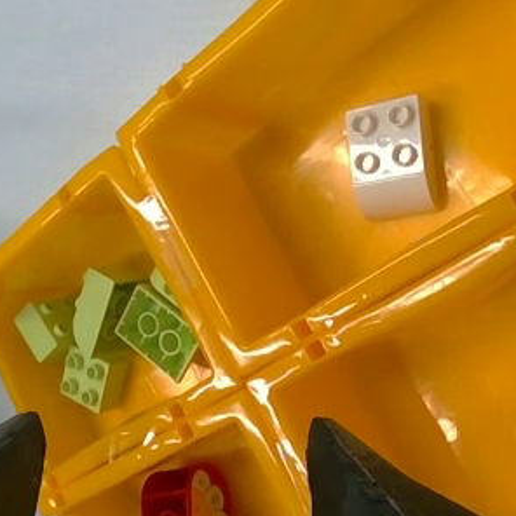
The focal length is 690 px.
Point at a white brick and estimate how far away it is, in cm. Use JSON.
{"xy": [393, 154], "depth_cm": 28.5}
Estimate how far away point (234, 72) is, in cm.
27.3
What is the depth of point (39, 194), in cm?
42.4
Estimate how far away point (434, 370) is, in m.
0.309
